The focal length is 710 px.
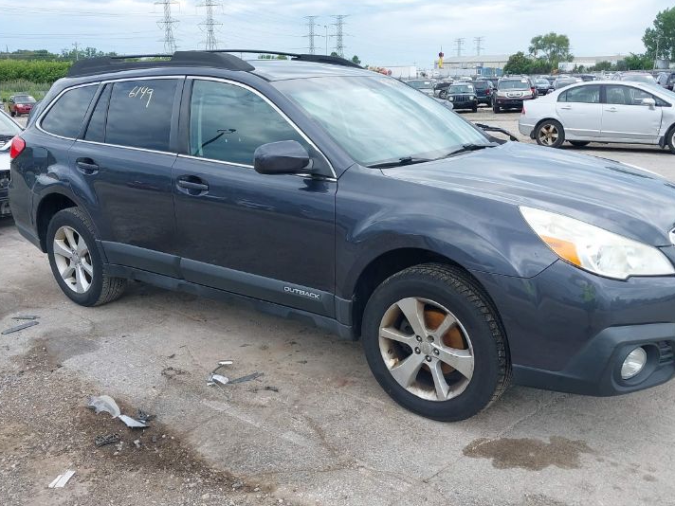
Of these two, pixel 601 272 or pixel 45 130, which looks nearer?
pixel 601 272

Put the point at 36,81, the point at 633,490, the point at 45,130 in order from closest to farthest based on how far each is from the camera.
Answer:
1. the point at 633,490
2. the point at 45,130
3. the point at 36,81

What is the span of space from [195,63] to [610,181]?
2625mm

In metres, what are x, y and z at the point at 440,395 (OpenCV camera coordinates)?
(0.51, 0.70, 3.49)

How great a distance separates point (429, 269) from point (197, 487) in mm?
1436

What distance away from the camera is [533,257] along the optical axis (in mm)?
3072

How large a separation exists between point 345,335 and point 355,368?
0.47 m

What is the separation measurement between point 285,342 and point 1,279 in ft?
10.6

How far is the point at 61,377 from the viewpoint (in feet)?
14.1

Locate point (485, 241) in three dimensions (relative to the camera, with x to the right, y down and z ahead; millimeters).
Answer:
(674, -54, 3197)

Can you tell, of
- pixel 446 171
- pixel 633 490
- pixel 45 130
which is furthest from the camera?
pixel 45 130

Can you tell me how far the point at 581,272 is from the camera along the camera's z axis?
299 centimetres

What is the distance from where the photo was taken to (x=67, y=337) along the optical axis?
4939 mm

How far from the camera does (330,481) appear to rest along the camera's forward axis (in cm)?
308

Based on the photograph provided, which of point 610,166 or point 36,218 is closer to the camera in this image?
point 610,166

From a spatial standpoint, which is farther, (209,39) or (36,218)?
(209,39)

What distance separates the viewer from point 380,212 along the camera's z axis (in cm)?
352

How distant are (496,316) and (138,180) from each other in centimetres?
255

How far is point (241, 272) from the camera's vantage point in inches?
165

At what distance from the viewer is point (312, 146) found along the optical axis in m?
3.81

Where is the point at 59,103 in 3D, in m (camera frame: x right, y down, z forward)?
(-2.15, -1.16, 5.54)

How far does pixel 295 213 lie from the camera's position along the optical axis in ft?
12.6

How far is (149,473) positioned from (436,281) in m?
1.57
